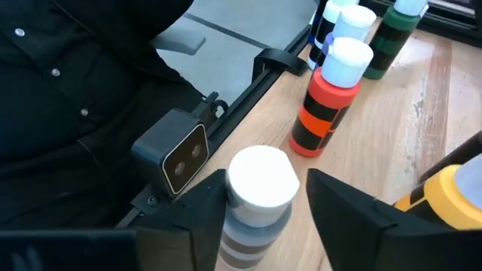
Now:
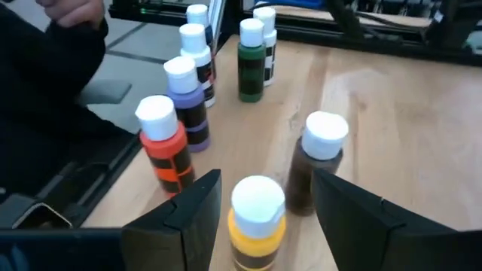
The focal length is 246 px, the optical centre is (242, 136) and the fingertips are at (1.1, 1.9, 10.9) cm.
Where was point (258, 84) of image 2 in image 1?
[391, 60]
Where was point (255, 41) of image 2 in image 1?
[414, 9]
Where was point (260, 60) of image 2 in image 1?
[407, 33]
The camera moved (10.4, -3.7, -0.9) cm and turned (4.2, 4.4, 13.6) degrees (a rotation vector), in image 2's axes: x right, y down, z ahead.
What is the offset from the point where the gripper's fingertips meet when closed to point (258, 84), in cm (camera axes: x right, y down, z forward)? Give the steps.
Match in image 1: (391, 60)
Lens distortion: small
Corrected for the turn = (391, 60) rotated by (-4.2, -4.4, -13.6) degrees = (345, 53)
Shift in x = 345 - 258 = 87 px
Pixels from centre = 345 - 242 = 103 px
Depth = (focal length * move right - pixels from centre * move ahead) / shift = (246 * 10.4 - 103 * (-0.9)) / 87 = (2558.4 - (-92.7)) / 87 = 2651.1 / 87 = 30.5 cm
Right of the camera = (x - centre x) * depth / focal length = (258 - 242) * 30.5 / 246 = 2.0 cm
Down from the camera = (y - centre y) * depth / focal length = (84 - 136) * 30.5 / 246 = -6.4 cm
Offset = (right, down, depth) - fingertips = (2.0, -6.4, 30.5) - (1.1, 1.9, 10.9) = (0.9, -8.3, 19.6) cm
Would the fingertips close on that exact spot? no
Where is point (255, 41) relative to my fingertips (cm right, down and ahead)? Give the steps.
Match in image 1: (414, 9)
Lens distortion: small
Corrected for the turn = (414, 9) rotated by (-4.2, -4.4, -13.6) degrees = (352, 4)
Shift in x = 352 - 255 = 97 px
Pixels from centre = 352 - 242 = 110 px
Depth = (focal length * move right - pixels from centre * move ahead) / shift = (246 * 10.4 - 110 * (-0.9)) / 97 = (2558.4 - (-99)) / 97 = 2657.4 / 97 = 27.4 cm
Right of the camera = (x - centre x) * depth / focal length = (255 - 242) * 27.4 / 246 = 1.4 cm
Down from the camera = (y - centre y) * depth / focal length = (41 - 136) * 27.4 / 246 = -10.6 cm
Offset = (right, down, depth) - fingertips = (1.4, -10.6, 27.4) - (1.1, 1.9, 10.9) = (0.3, -12.5, 16.5) cm
Would the fingertips close on that exact spot? no
